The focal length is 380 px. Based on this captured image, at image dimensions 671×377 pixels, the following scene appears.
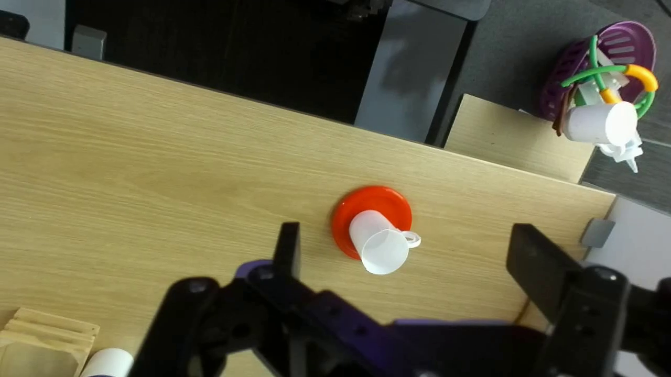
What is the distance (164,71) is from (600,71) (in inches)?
42.38

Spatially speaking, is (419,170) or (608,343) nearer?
(608,343)

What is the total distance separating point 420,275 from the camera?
699mm

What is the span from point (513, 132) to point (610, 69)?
196mm

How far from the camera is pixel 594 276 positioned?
0.12 meters

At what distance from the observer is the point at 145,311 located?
0.61m

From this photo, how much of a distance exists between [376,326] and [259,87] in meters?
1.20

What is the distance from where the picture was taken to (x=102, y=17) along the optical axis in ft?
3.46

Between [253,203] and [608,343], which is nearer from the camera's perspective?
[608,343]

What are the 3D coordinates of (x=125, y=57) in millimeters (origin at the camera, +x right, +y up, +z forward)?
(-601, 380, 1100)

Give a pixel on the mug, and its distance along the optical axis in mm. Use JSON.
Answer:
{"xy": [385, 252], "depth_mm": 561}

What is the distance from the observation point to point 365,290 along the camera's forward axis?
686 mm

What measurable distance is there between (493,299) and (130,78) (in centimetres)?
72.5

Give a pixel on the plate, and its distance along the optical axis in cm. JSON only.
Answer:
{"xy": [375, 198], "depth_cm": 61.3}

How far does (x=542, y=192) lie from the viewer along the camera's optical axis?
2.270 ft

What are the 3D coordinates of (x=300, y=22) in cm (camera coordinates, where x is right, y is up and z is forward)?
(-10.5, 50.7, 115.9)

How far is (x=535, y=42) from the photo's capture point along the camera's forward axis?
2.429 ft

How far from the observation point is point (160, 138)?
1.704 ft

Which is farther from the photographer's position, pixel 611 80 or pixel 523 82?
pixel 523 82
